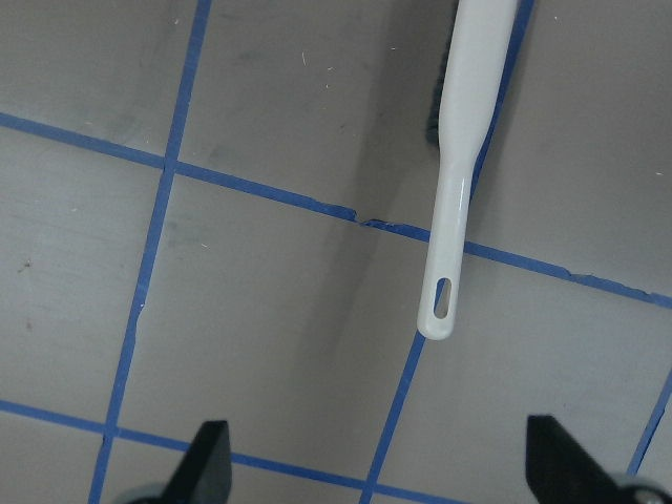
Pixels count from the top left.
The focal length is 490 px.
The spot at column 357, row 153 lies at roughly 39 cm from the camera.
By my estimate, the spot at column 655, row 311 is 43 cm from the camera.
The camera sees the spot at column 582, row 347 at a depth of 44 cm.
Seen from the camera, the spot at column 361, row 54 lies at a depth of 38 cm.
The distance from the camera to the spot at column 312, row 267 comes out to 41 cm.
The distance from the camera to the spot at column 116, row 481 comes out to 44 cm.
